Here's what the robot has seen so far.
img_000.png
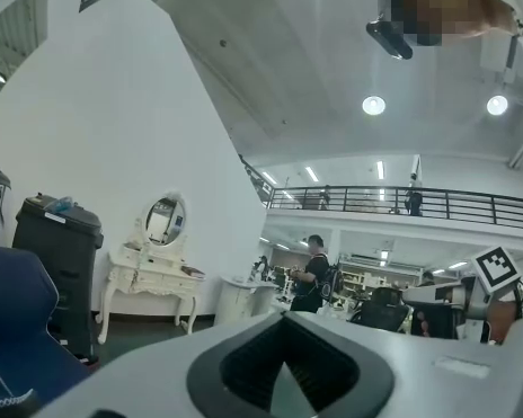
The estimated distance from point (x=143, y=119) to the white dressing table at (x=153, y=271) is 153 cm.
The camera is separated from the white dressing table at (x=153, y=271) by 134 cm.
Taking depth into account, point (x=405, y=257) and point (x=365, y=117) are 412 cm apart.
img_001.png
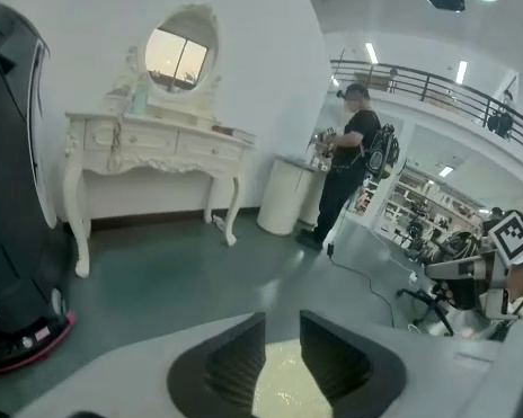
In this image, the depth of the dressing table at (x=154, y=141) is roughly 68 cm.
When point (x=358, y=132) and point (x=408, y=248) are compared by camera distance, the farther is point (x=408, y=248).
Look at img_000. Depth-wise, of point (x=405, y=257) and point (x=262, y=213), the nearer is point (x=262, y=213).
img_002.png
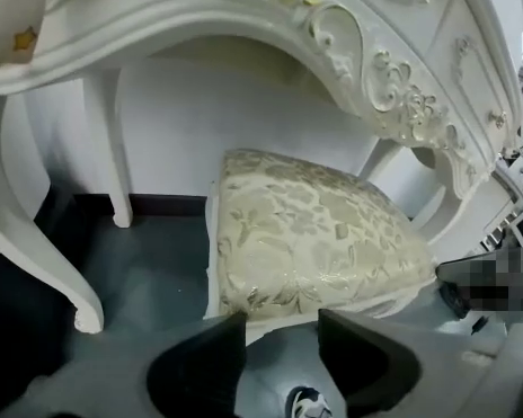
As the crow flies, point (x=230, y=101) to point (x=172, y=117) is 16 cm.
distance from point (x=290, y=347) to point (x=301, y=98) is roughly 72 cm
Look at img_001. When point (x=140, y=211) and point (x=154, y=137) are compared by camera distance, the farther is point (x=140, y=211).
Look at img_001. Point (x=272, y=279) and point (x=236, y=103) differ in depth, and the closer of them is point (x=272, y=279).
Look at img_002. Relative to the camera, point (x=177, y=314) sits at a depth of 38 cm.
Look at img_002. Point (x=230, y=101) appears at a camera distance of 44 cm.
